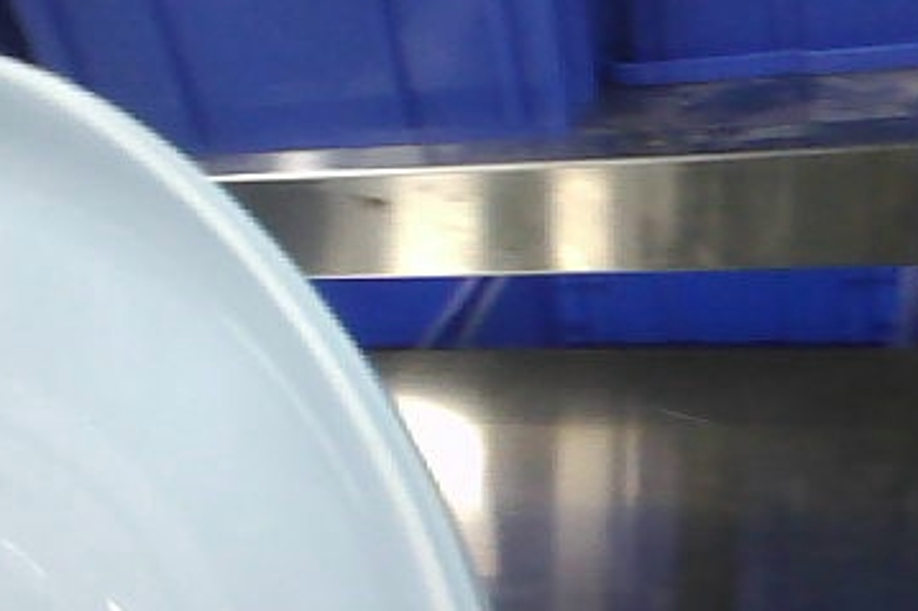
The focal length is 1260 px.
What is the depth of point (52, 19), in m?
0.760
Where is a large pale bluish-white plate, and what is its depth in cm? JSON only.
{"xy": [62, 517], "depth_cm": 15.2}
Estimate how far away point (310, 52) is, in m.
0.720
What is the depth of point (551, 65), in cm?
70.8
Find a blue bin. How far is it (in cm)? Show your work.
Pixel: (251, 11)
Opposite edges: (19, 15), (589, 15)
Span in pixels = 589 - 19 = 570 px
Real span: about 34.1 cm
Distance from the camera = focal length * real span / span in pixels = 1260 * 34.1 / 570 = 75.4 cm
